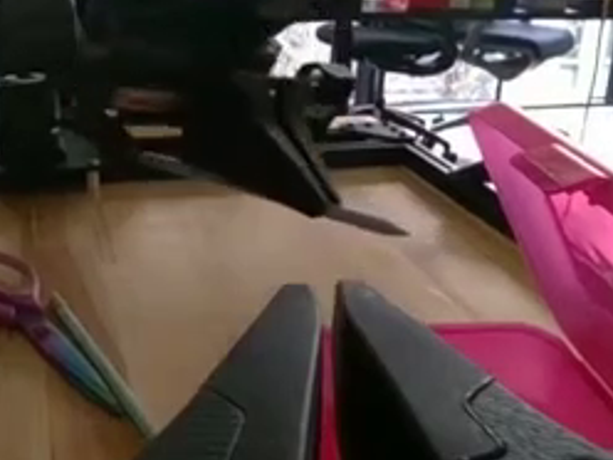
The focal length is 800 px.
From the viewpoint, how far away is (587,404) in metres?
0.44

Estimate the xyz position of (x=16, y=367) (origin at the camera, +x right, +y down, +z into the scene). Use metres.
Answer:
(-0.163, 0.076, 0.441)

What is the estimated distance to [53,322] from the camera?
1.600 ft

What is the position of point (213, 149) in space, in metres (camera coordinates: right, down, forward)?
(-0.048, -0.041, 0.407)

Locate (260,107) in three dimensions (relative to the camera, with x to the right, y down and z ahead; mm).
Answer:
(-24, -62, 404)

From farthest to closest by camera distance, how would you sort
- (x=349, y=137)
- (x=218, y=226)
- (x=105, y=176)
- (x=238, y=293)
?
(x=349, y=137) → (x=105, y=176) → (x=218, y=226) → (x=238, y=293)

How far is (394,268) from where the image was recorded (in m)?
0.60

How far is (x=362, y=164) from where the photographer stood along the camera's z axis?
32.12 inches

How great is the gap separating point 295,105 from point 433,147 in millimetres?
418

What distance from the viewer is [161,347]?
0.47 m

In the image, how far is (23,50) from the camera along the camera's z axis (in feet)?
2.08

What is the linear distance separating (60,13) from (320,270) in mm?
299

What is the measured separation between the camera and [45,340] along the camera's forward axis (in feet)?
1.52

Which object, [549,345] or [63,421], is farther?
[549,345]

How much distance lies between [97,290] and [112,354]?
3.17 inches

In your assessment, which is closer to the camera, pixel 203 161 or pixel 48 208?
pixel 203 161

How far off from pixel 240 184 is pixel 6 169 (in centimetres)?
34.9

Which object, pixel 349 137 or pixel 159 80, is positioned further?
pixel 349 137

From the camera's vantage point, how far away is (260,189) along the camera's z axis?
406 millimetres

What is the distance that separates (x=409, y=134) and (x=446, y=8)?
1.61m

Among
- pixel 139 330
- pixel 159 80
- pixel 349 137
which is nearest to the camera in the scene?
pixel 159 80

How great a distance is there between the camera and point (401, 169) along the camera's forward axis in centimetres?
81.2

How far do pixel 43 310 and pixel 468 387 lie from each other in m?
0.46
